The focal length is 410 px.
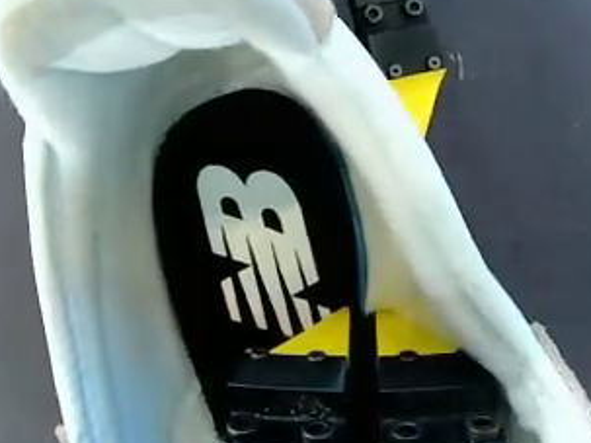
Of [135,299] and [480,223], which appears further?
[480,223]

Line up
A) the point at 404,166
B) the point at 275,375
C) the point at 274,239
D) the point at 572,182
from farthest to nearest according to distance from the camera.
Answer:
the point at 572,182 → the point at 274,239 → the point at 275,375 → the point at 404,166

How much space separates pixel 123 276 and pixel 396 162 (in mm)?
64

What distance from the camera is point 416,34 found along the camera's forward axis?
0.097 metres

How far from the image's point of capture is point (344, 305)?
4.28 inches

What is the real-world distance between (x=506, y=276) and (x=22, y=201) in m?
0.212

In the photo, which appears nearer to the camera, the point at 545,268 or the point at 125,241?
the point at 125,241

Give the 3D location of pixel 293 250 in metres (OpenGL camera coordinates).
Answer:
(-0.001, -0.008, -0.108)

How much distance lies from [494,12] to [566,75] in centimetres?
4.2

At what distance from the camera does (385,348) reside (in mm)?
88

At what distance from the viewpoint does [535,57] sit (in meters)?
0.140

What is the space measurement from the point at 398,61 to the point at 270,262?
63mm

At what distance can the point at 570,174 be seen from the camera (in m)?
0.138

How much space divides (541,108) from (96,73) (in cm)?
15.5

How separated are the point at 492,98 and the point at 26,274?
220 millimetres

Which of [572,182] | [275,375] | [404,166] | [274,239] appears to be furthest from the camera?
[572,182]

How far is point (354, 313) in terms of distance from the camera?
0.348 feet

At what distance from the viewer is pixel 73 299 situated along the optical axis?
0.073 meters

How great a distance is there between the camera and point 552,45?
0.139 m

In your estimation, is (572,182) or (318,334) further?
(572,182)

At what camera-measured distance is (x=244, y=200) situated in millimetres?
107

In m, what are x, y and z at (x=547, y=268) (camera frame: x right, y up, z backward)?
(0.095, -0.022, -0.138)

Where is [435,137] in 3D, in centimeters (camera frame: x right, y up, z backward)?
(5.2, 3.1, -14.5)
